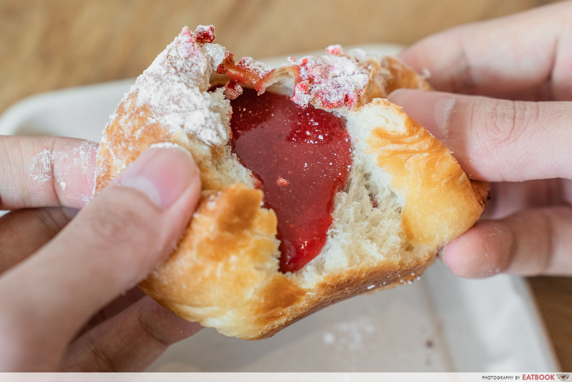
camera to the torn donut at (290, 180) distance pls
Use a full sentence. From where the picture was taken, the torn donut at (290, 180) is about 5.4in away.
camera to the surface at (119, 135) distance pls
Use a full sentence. From where the picture was taken, the surface at (119, 135) is about 5.2in away.
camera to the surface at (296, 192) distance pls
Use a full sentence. From where the picture was taken, the surface at (296, 192) is about 5.4in away.
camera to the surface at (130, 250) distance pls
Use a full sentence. From where the picture was taken, the surface at (130, 250) is about 4.6in away.
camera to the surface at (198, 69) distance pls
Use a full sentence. From where the picture was taken, the surface at (198, 69) is about 5.3in away.
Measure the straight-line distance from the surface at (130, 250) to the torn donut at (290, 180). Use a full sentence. Measured in 3D, the distance from the surface at (130, 250) to the torn donut at (290, 180) is 1.7in.
